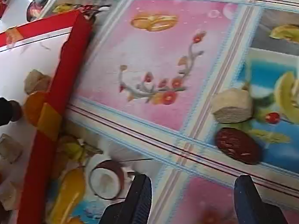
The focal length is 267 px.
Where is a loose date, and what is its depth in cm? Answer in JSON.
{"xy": [236, 145], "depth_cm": 15.1}
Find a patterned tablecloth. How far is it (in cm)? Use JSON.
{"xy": [174, 40], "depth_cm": 22.5}
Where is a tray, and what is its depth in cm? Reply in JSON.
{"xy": [62, 92], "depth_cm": 22.1}
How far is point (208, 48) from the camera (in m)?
0.21
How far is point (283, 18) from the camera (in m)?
0.20
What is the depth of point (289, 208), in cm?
14.0
